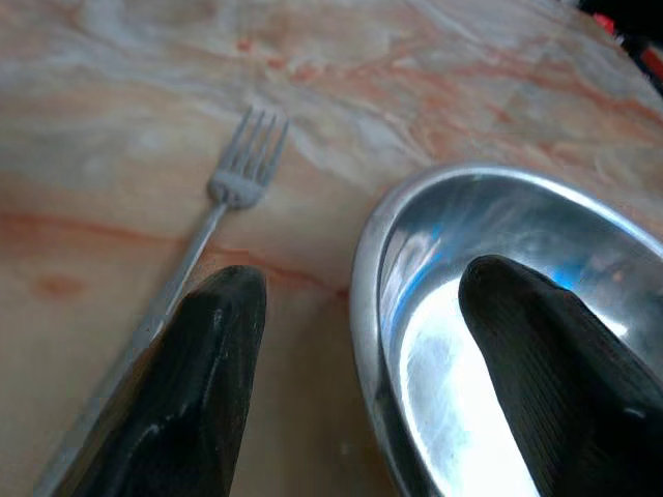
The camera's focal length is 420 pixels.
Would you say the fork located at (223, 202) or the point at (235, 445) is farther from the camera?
The fork located at (223, 202).
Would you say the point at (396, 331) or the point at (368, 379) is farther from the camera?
The point at (396, 331).
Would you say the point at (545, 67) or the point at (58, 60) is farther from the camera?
The point at (545, 67).
